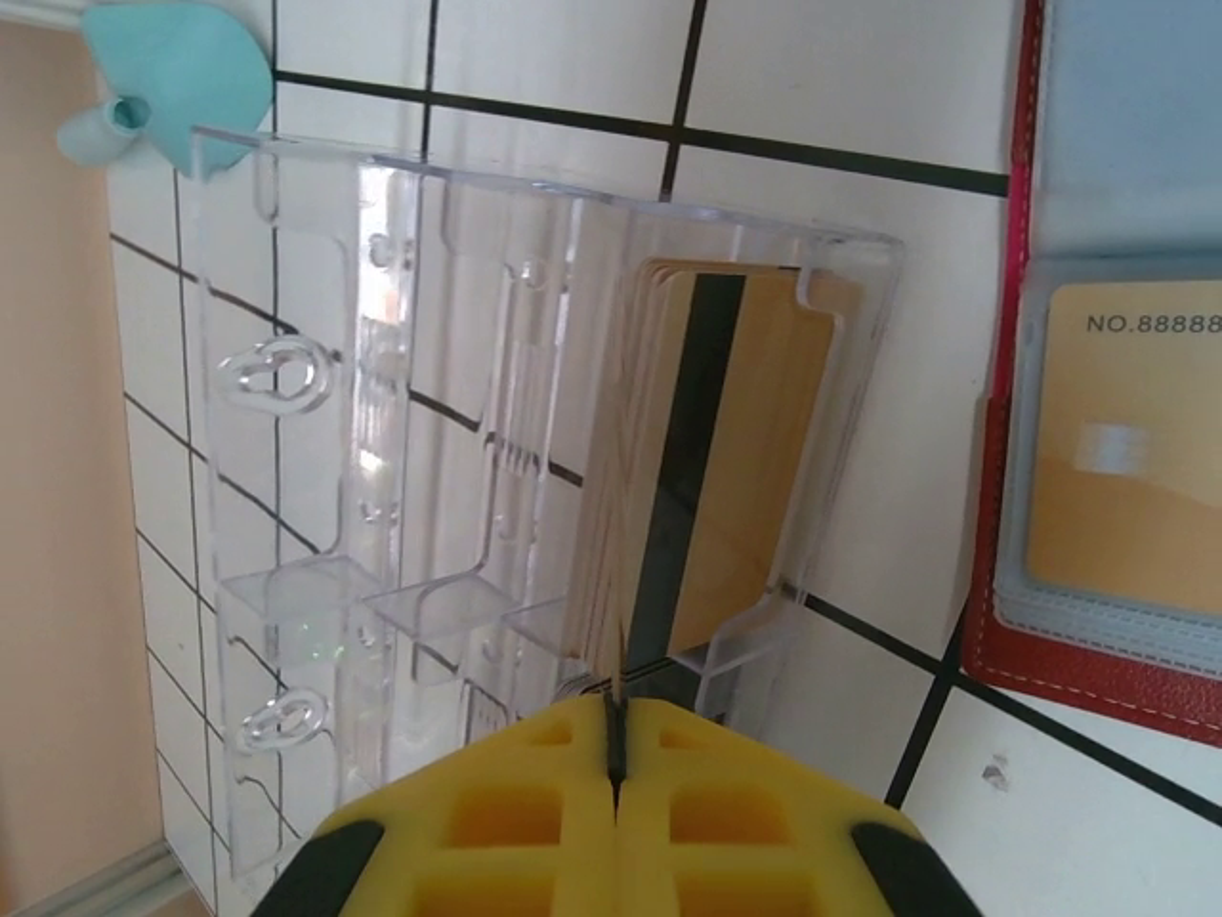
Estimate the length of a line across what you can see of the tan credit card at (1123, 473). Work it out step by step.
True span ≈ 5.4 cm
Opposite edges: (1123, 283), (1123, 598)
Span in the image = 598 - 283 = 315 px
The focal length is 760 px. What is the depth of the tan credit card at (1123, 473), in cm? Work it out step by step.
Depth = focal length * true span / span in the image = 760 * 5.4 / 315 = 13.0 cm
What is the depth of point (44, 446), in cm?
48.6
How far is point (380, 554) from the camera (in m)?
0.312
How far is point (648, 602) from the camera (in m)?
0.158
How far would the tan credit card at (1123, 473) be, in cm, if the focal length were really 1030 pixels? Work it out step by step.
Depth = focal length * true span / span in the image = 1030 * 5.4 / 315 = 17.7 cm
